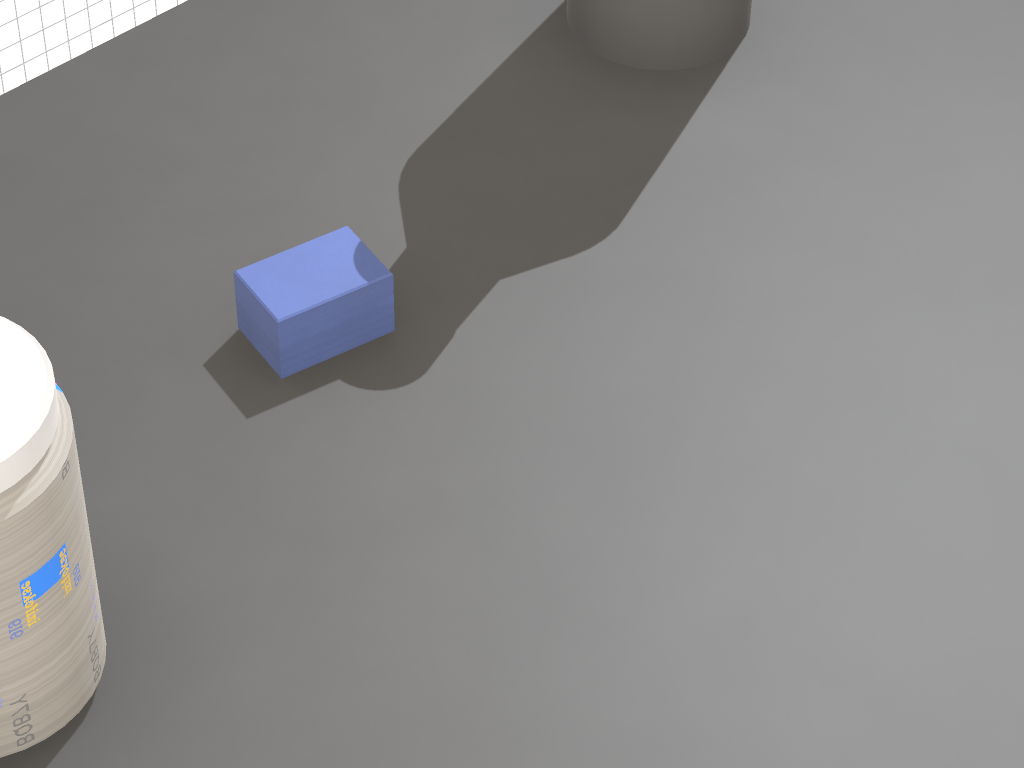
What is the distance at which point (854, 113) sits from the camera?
103.4 cm

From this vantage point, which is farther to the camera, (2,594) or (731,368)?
(731,368)

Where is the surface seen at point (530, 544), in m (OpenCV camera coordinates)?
(0.006, 0.053, 0.865)

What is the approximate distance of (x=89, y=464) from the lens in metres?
0.890

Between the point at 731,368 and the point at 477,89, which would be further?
the point at 477,89

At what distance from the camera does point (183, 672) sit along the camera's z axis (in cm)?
82.4

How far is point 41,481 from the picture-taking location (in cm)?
73.8

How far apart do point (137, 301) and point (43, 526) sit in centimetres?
21.7

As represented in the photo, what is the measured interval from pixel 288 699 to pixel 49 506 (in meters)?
0.115

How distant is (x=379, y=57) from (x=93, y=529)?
275 mm

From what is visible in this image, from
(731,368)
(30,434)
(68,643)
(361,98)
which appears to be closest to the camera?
(30,434)

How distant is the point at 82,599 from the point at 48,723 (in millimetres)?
42

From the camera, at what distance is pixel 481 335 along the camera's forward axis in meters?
0.938

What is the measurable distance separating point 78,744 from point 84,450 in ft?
0.419

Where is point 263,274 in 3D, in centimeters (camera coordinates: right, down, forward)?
(-8.7, -3.8, 91.8)

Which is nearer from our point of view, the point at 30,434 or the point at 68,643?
the point at 30,434

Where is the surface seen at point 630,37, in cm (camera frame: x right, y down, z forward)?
(4.7, -13.9, 104.4)

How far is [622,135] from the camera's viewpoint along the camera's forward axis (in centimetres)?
102.2

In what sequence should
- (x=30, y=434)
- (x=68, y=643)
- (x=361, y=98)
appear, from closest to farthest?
1. (x=30, y=434)
2. (x=68, y=643)
3. (x=361, y=98)

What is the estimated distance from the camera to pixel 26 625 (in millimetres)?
761

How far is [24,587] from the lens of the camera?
0.751m

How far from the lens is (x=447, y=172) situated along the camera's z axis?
3.296 ft

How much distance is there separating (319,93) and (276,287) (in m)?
0.150
